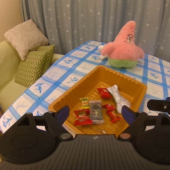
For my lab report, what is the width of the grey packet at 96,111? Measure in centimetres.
3.8

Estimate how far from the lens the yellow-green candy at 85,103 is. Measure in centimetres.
33.6

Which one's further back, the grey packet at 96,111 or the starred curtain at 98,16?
starred curtain

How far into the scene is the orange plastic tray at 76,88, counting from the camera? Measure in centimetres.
32.8

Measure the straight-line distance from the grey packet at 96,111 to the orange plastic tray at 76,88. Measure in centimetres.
9.9

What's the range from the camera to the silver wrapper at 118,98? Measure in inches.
13.5

